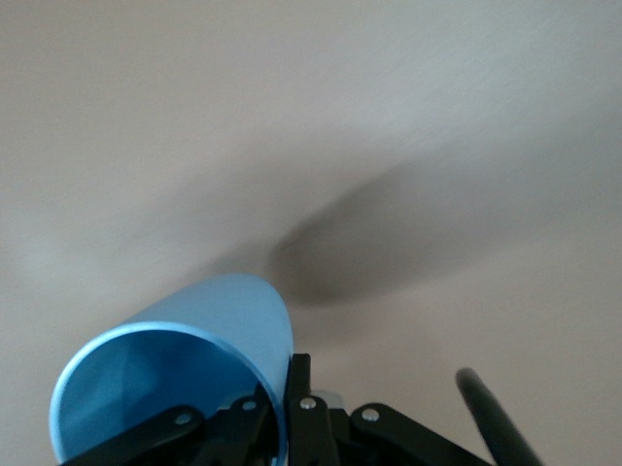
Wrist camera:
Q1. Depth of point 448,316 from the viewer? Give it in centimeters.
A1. 21.7 centimeters.

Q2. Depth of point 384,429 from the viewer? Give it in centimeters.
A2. 10.2 centimeters.

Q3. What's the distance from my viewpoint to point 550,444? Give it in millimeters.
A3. 228 millimeters.

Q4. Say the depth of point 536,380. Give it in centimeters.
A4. 21.9 centimeters.

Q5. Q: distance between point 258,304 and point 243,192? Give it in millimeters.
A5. 78 millimeters.

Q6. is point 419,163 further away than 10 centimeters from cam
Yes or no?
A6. Yes.

